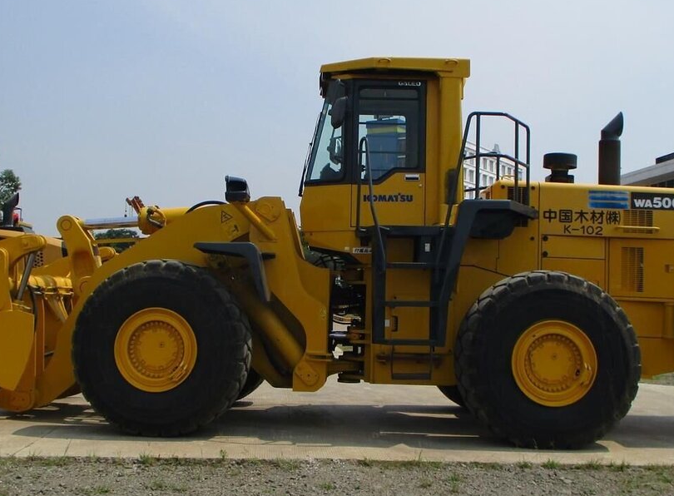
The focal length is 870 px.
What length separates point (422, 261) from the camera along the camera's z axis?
7.53 meters

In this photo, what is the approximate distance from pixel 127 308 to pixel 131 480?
1.93 meters

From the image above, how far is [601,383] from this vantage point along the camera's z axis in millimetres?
7102

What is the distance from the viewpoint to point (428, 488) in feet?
18.8

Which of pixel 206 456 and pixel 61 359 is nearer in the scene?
pixel 206 456

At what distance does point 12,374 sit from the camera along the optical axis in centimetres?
712

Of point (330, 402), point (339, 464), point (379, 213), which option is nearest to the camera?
point (339, 464)

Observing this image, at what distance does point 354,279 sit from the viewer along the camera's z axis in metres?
7.87

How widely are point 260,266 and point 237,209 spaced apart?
658 millimetres

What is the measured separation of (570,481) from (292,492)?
1966mm

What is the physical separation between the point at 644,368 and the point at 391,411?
2.71 meters

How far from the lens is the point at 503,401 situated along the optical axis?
7.07 metres

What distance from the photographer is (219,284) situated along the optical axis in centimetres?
730

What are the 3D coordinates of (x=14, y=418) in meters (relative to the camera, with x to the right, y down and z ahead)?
(-2.99, 1.58, 7.89)

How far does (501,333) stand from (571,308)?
618mm

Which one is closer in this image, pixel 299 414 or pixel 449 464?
pixel 449 464

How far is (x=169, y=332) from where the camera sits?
725cm

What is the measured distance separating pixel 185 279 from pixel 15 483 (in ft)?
7.66

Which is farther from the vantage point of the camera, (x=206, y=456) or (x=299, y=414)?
(x=299, y=414)

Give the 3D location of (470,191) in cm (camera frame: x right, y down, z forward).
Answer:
(120, -50, 784)

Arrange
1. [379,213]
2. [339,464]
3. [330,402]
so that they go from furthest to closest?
[330,402]
[379,213]
[339,464]

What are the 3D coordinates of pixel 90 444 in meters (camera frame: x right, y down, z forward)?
(-1.91, 1.52, 6.60)

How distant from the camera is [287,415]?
28.4 ft
